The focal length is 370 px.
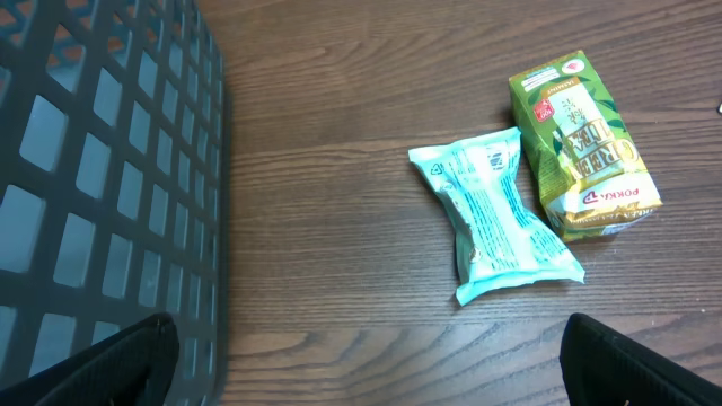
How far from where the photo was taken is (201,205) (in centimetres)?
25.0

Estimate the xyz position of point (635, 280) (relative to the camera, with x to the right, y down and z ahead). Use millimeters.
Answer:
(190, 53, 252)

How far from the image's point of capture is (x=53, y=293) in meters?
0.12

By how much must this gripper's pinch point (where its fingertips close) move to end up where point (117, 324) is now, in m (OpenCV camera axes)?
(-0.099, 0.016, 0.053)

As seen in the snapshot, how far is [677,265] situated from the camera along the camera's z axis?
252mm

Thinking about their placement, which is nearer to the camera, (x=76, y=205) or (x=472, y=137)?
(x=76, y=205)

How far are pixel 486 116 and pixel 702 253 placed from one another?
18.3 centimetres

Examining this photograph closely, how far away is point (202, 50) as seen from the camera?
0.29m

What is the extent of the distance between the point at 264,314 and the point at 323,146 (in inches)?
6.07

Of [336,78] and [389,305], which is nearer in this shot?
[389,305]

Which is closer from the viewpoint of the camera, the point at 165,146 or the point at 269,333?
the point at 165,146

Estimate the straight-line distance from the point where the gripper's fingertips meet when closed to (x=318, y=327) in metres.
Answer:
0.19

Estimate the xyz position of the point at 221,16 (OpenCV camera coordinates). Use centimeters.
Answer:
(-16.9, -22.5, 43.6)

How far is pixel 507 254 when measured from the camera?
0.24m

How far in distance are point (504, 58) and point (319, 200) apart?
221 mm

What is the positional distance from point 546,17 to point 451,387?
0.35 meters

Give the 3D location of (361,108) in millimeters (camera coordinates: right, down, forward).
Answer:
(-1, -90, 348)

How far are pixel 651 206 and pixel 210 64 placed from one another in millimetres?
336

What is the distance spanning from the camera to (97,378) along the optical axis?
64mm

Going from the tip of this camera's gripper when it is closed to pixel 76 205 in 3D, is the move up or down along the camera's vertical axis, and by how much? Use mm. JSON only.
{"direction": "up", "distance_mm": 33}

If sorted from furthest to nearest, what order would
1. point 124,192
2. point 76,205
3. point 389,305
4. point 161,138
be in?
1. point 389,305
2. point 161,138
3. point 124,192
4. point 76,205

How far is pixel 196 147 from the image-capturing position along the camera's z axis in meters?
0.26

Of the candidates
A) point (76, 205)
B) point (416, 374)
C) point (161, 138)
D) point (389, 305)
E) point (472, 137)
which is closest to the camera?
point (76, 205)

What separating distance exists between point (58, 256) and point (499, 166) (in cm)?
25.8

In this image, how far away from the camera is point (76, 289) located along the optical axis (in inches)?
5.13

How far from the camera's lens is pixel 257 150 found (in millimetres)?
348

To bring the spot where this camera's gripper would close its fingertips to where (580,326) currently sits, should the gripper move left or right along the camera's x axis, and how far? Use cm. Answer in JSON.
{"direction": "right", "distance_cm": 5.0}
